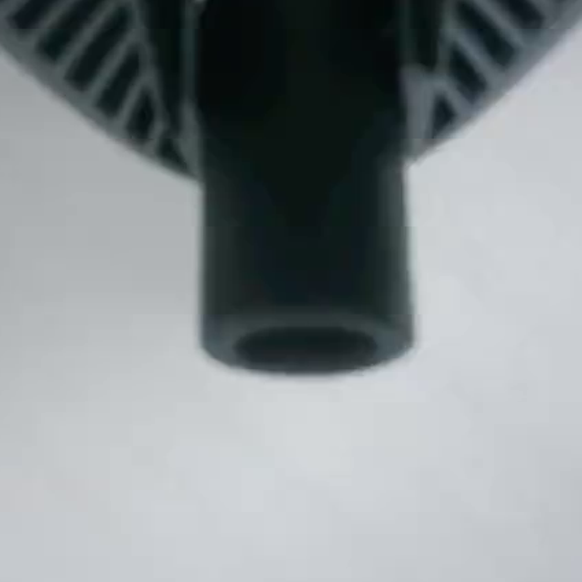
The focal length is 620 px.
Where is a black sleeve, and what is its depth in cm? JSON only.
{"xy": [304, 257], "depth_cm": 6.5}
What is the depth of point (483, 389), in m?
0.179
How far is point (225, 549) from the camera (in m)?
0.158
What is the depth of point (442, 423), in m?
0.175
